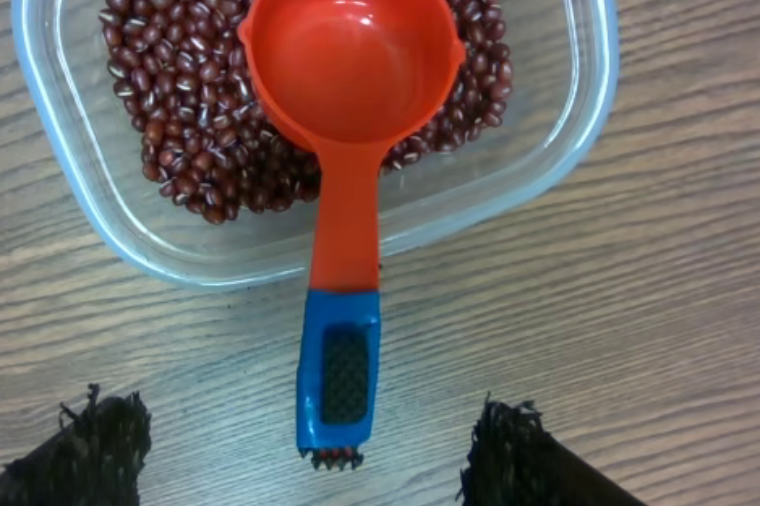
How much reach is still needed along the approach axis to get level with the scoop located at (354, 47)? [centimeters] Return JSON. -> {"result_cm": 10}
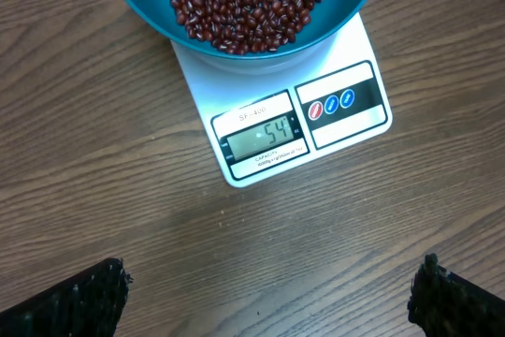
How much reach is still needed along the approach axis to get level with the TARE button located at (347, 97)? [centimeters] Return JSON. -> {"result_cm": 18}
